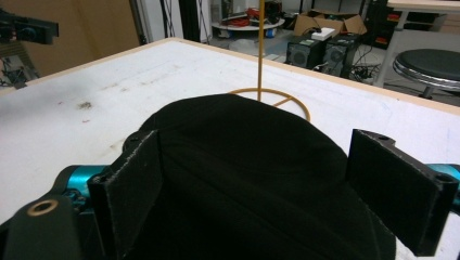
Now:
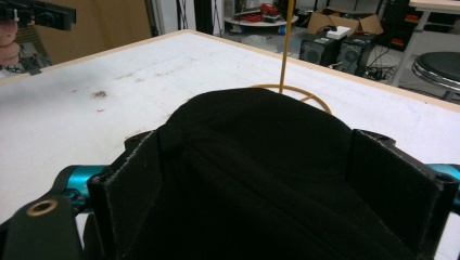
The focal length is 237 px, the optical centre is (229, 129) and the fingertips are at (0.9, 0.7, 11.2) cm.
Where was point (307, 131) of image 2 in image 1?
[274, 132]
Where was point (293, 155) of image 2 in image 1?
[261, 154]
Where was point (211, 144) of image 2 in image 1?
[178, 148]
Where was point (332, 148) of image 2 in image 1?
[298, 147]
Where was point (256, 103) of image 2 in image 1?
[224, 108]
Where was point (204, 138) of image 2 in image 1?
[172, 143]
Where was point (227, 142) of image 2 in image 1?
[195, 145]
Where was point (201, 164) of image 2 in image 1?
[169, 167]
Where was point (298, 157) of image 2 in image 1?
[266, 156]
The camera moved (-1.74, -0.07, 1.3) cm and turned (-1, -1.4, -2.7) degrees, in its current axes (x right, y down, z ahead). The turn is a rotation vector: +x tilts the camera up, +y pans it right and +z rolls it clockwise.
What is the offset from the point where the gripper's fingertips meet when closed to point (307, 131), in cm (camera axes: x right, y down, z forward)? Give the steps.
Match in image 1: (274, 132)
Lens distortion: small
With the camera's turn undone = (274, 132) rotated by (1, 1.4, 2.7) degrees = (280, 130)
Parallax in x = 280 - 307 = -27 px
Pixels from centre = 280 - 229 = 51 px
Depth = (focal length * move right - pixels from centre * move ahead) / parallax = (237 * (-1.74) - 51 * 1.3) / (-27) = (-412.38 - 66.3) / (-27) = -478.68 / (-27) = 17.7 cm
Right of the camera = (x - centre x) * depth / focal length = (307 - 229) * 17.7 / 237 = 5.8 cm
Down from the camera = (y - centre y) * depth / focal length = (131 - 129) * 17.7 / 237 = 0.1 cm
Offset = (right, down, depth) - fingertips = (5.8, 0.1, 17.7) - (0.9, 0.7, 11.2) = (4.9, -0.6, 6.5) cm
Between the fingers? no
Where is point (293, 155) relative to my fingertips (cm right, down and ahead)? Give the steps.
Match in image 1: (261, 154)
Lens distortion: small
With the camera's turn undone = (261, 154) rotated by (1, 1.4, 2.7) degrees = (266, 152)
Parallax in x = 266 - 293 = -27 px
Pixels from centre = 266 - 229 = 37 px
Depth = (focal length * move right - pixels from centre * move ahead) / parallax = (237 * (-1.74) - 37 * 1.3) / (-27) = (-412.38 - 48.1) / (-27) = -460.48 / (-27) = 17.1 cm
Right of the camera = (x - centre x) * depth / focal length = (293 - 229) * 17.1 / 237 = 4.6 cm
Down from the camera = (y - centre y) * depth / focal length = (155 - 129) * 17.1 / 237 = 1.9 cm
Offset = (right, down, depth) - fingertips = (4.6, 1.9, 17.1) - (0.9, 0.7, 11.2) = (3.7, 1.2, 5.9) cm
Between the fingers? no
